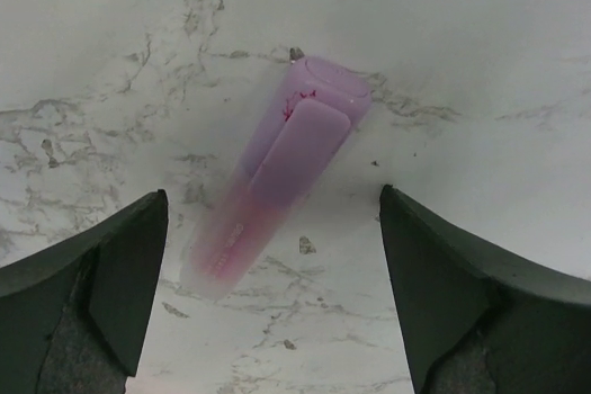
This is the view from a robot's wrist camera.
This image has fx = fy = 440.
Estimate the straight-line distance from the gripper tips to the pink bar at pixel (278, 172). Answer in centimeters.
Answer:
1.7
